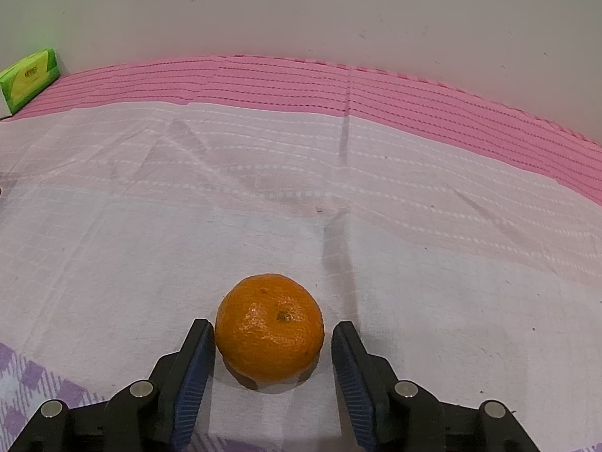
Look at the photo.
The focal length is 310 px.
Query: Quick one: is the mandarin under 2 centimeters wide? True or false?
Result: False.
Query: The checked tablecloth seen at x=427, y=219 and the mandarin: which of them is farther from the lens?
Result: The checked tablecloth.
